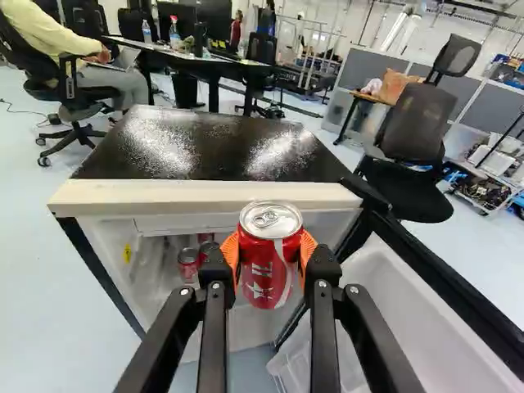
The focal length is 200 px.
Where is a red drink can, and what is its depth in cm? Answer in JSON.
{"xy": [270, 246], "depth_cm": 16.1}
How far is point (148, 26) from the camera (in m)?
1.591
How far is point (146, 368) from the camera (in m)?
0.082
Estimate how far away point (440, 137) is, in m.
1.264
